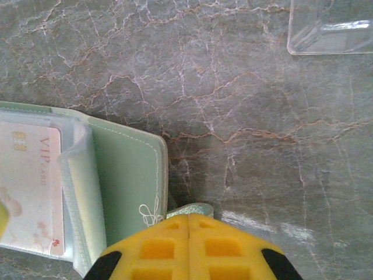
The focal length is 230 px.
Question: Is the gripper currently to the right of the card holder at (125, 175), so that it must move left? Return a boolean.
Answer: True

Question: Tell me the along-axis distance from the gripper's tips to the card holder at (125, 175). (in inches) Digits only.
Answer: 1.3

